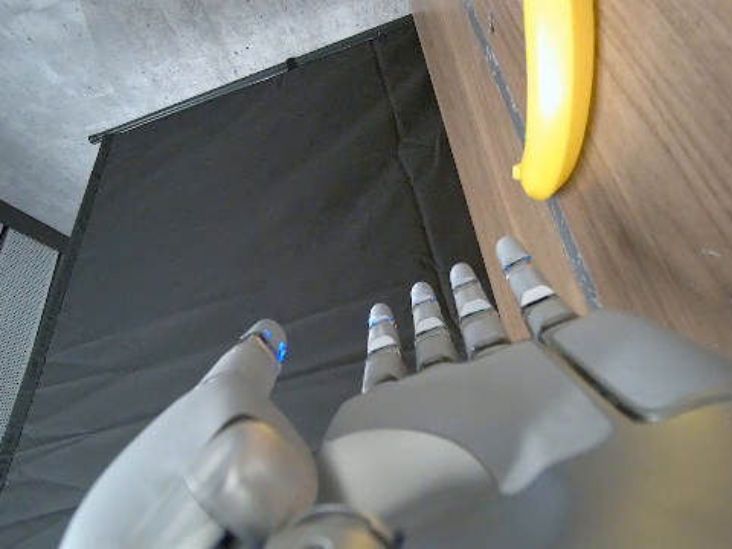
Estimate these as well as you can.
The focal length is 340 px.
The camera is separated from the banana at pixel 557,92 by 20.0 cm.
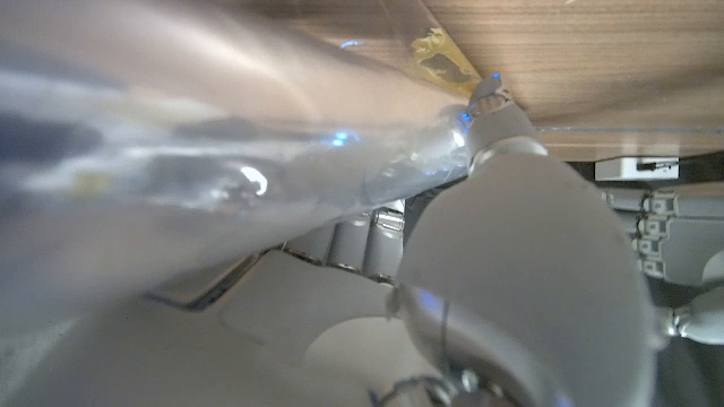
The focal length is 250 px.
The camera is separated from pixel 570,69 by 22.7 cm.
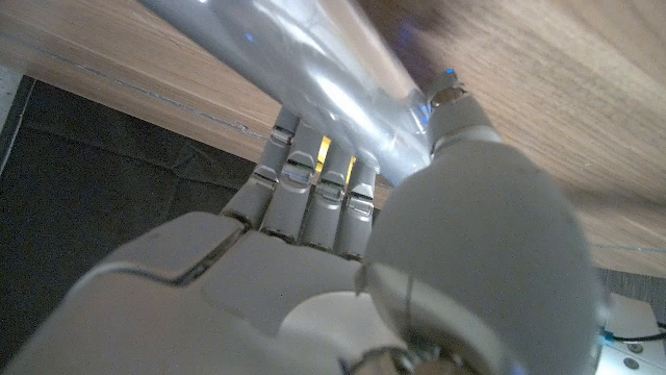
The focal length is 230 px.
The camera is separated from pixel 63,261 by 57.1 cm.
